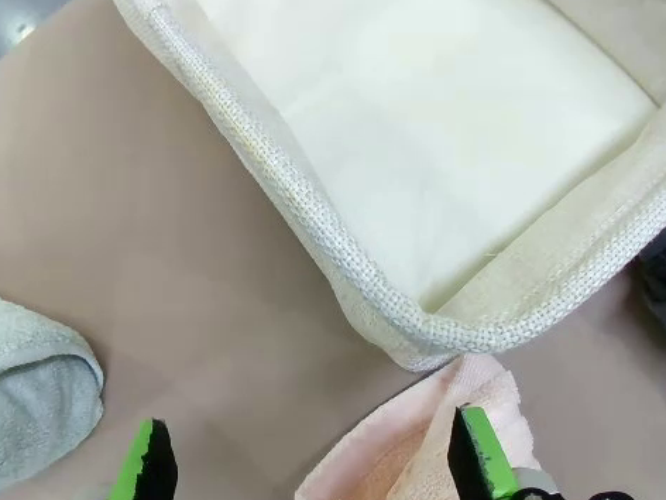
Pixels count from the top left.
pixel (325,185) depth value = 25.0 cm.
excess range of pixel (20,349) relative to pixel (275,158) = 6.8 cm.
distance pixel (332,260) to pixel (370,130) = 15.4 cm.
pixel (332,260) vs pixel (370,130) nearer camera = Pixel (332,260).
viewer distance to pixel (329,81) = 26.1 cm.
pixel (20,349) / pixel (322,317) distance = 14.2 cm.
